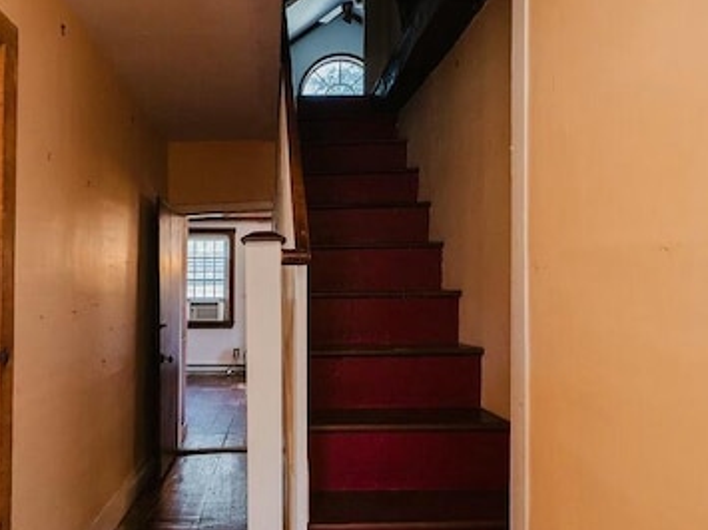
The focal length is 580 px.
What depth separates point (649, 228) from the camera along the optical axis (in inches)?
41.4

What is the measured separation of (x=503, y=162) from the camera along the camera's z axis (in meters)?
2.35

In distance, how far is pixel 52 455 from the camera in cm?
210

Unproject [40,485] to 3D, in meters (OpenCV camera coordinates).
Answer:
(-1.17, 0.82, 1.98)

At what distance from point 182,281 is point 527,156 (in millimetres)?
3567

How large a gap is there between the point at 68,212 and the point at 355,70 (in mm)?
7828

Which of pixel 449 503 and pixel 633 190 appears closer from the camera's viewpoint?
pixel 633 190

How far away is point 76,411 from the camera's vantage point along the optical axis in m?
2.39

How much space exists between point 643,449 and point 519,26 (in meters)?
1.08

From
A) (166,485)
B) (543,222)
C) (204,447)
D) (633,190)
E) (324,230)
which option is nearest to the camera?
(633,190)

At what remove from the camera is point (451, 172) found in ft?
9.49

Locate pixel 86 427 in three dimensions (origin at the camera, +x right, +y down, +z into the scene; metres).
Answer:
(-1.26, 0.76, 2.53)

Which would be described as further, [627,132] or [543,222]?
[543,222]

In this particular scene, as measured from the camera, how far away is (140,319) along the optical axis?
374 centimetres

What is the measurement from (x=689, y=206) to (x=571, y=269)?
38 centimetres

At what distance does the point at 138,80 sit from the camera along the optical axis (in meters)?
3.23

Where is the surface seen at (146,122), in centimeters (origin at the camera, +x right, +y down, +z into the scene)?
(-143, -97, 383)

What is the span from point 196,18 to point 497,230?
1.60 m

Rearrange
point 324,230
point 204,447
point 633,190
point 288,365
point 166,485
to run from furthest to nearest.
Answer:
1. point 204,447
2. point 166,485
3. point 324,230
4. point 288,365
5. point 633,190

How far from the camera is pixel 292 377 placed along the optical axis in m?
1.79

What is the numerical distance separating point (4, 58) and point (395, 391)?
188 cm

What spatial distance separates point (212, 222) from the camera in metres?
9.32

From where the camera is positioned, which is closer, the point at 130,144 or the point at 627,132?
the point at 627,132
